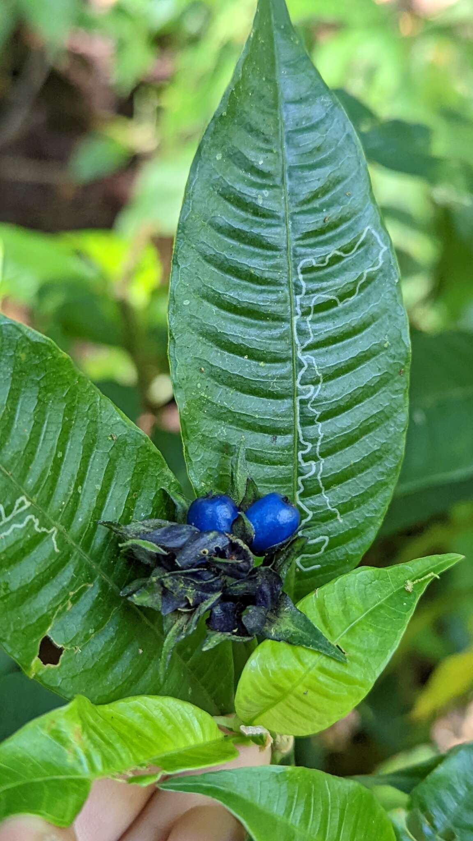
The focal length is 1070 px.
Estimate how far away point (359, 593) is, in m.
0.194
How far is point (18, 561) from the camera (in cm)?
18.9
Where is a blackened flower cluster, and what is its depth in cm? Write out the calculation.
Position in the image: (221, 571)
Endpoints: (103, 524), (342, 652)
Size in the image = sqrt((342 - 103)^2 + (652 - 524)^2) = 271 px
Physical size: about 4.8 cm
Distance from the camera = focal length * physical size / size in the image = 1070 * 4.8 / 271 = 19.0 cm
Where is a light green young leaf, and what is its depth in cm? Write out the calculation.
Position in the image: (348, 626)
Endpoints: (246, 722), (453, 554)
Size in the image = sqrt((453 - 246)^2 + (722 - 554)^2) = 267 px
Physical size: about 4.8 cm
Distance from the camera = focal length * physical size / size in the image = 1070 * 4.8 / 267 = 19.2 cm
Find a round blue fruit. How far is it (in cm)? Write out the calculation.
Position in the image: (272, 521)
Endpoints: (255, 553), (284, 497)
Size in the image = sqrt((284 - 255)^2 + (553 - 497)^2) = 63 px
Physical size: about 1.1 cm
Distance from the camera = focal length * physical size / size in the image = 1070 * 1.1 / 63 = 18.7 cm
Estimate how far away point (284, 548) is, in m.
0.196
